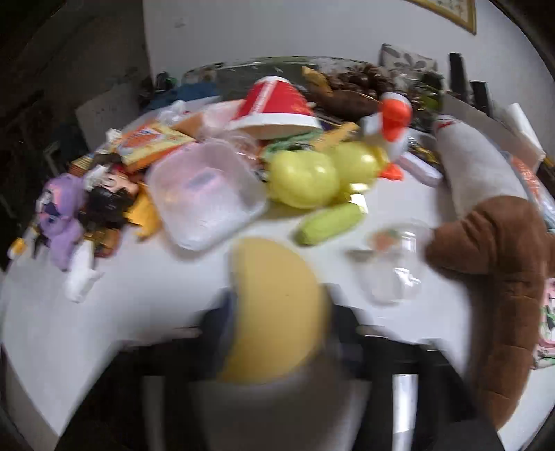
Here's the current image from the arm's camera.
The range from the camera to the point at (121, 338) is 10.6 cm.
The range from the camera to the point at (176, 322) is 11.8 cm.
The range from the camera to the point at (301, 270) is 11.9 cm.
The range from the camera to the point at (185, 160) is 14.9 cm.
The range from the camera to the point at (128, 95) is 194.7 cm.
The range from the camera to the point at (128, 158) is 14.9 cm.
